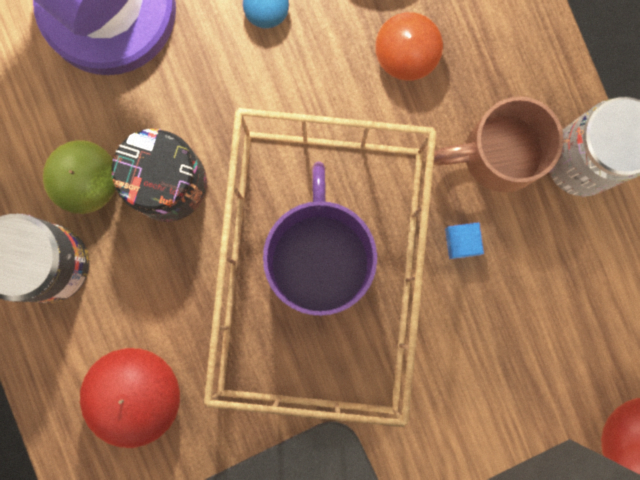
- Could you work out the distance between the jar at [159, 175] and the cube at [464, 240]? No need to be exact.
- about 10 inches
- From where this photo was taken, how far away is the jar at [159, 175]? No need to be exact.
- about 35 inches
- Depth estimate for the ball at [409, 46], please. No need to be exact.
- about 37 inches
- Depth of the cube at [464, 240] from the viewer? No need to be exact.
- about 37 inches
- distance from camera to the can at [39, 260]? No need to be exact.
- about 34 inches
- What's the camera's distance to the spot at [597, 412]? No need to be exact.
- about 38 inches
- Estimate how far the ball at [409, 46] lies from the can at [39, 260] in the physical scene. No need to be exact.
- about 13 inches
- Next, the distance between the spot at [139, 307] and the spot at [597, 412]. No need to be exact.
- about 16 inches
